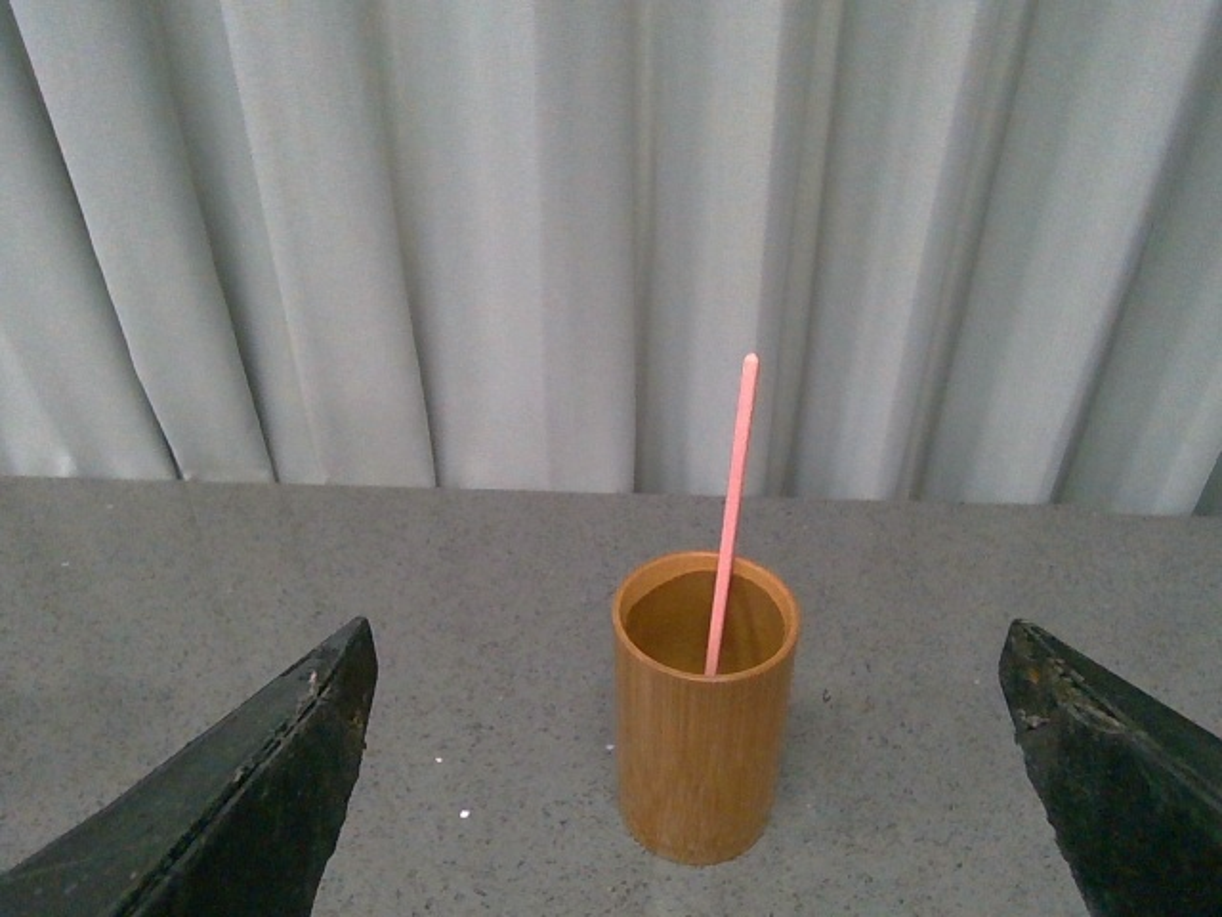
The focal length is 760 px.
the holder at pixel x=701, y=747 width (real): 73 mm.
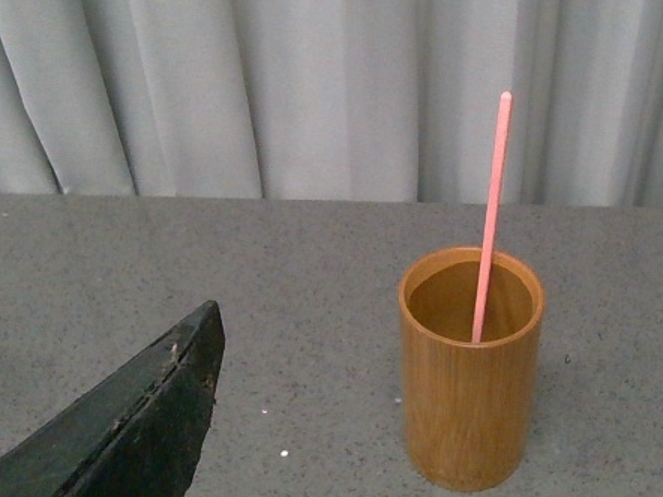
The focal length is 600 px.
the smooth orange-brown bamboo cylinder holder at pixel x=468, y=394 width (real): 73 mm.
